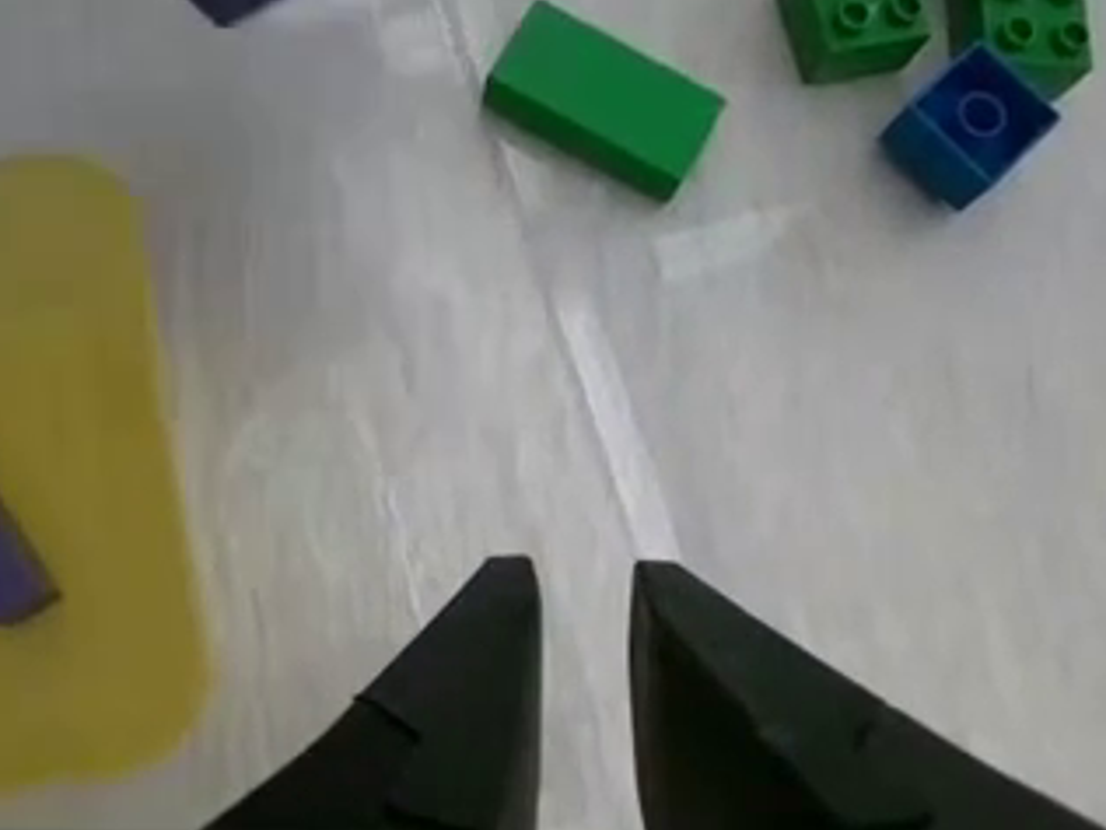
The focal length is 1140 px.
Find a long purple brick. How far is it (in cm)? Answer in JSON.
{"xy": [1, 576], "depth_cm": 26.3}
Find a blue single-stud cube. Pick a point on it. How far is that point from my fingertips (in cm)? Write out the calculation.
Where the fingertips would meet: at (575, 633), depth ≈ 10.9 cm
Blue single-stud cube: at (974, 120), depth ≈ 31.8 cm
Ahead = object depth − fingertip depth = 31.8 − 10.9 = 20.9 cm
Right of the fingertips ≈ 13.3 cm
Down from the fingertips ≈ -10.8 cm
Distance = √(ahead² + right² + down²) = √(20.9² + 13.3² + (-10.8)²) = 27.0 cm
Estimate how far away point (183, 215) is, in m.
0.309
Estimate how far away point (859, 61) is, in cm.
32.3
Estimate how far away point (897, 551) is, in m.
0.308
